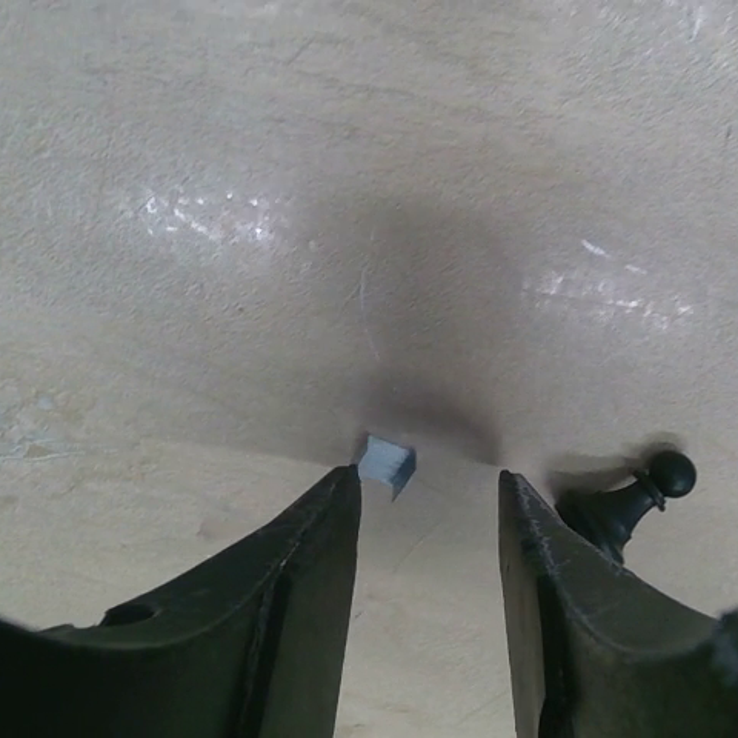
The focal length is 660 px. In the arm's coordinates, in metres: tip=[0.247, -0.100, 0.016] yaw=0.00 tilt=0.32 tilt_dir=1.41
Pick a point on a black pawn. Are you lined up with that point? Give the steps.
Black pawn: at (605, 514)
Spot straight below the gripper: (427, 460)
Error right in the image ~ 0.041 m
Error up in the image ~ -0.010 m
Image right, in the arm's axes = (cos(yaw), sin(yaw)) = (cos(0.00), sin(0.00)) = (1.000, 0.000)
Image up, in the arm's axes = (-sin(yaw), cos(yaw)) = (0.000, 1.000)
Move = error right * image right + error up * image up = 0.041 * (1.000, 0.000) + (-0.010) * (0.000, 1.000) = (0.041, -0.010) m
Target = tip + move = (0.247, -0.100) + (0.041, -0.010) = (0.288, -0.110) m
Distance to move = sqrt(0.041**2 + (-0.010)**2) = 0.042 m
Lined up (within 0.02 m)? 0.042 >= 0.02, so no
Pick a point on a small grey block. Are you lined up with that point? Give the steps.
Small grey block: at (388, 460)
Spot straight below the gripper: (427, 460)
Error right in the image ~ -0.009 m
Error up in the image ~ 0.001 m
Image right, in the arm's axes = (cos(yaw), sin(yaw)) = (cos(0.00), sin(0.00)) = (1.000, 0.000)
Image up, in the arm's axes = (-sin(yaw), cos(yaw)) = (0.000, 1.000)
Move = error right * image right + error up * image up = -0.009 * (1.000, 0.000) + 0.001 * (0.000, 1.000) = (-0.009, 0.001) m
Target = tip + move = (0.247, -0.100) + (-0.009, 0.001) = (0.238, -0.099) m
Distance to move = sqrt((-0.009)**2 + 0.001**2) = 0.009 m
Lined up (within 0.02 m)? 0.009 < 0.02, so yes
